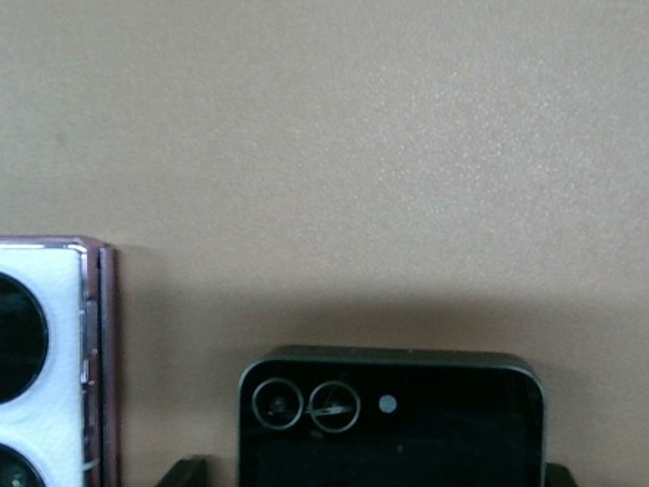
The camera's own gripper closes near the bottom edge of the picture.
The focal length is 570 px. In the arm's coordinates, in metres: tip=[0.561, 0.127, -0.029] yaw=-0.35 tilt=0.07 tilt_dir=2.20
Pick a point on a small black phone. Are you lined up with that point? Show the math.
Small black phone: pixel (390, 477)
Where the gripper would land: (372, 476)
Gap right in the picture ~ 0.009 m
Gap up in the picture ~ 0.014 m
Picture right, in the arm's axes = (cos(yaw), sin(yaw)) = (cos(-0.35), sin(-0.35)) = (0.939, -0.343)
Picture up, in the arm's axes = (-sin(yaw), cos(yaw)) = (0.343, 0.939)
Move = gap right * picture right + gap up * picture up = 0.009 * (0.939, -0.343) + 0.014 * (0.343, 0.939) = (0.013, 0.010) m
Goal = tip + move = (0.561, 0.127) + (0.013, 0.010) = (0.574, 0.137) m
Length of the move = sqrt(0.013**2 + 0.010**2) = 0.016 m
Lined up (within 0.02 m)? 0.016 < 0.02, so yes
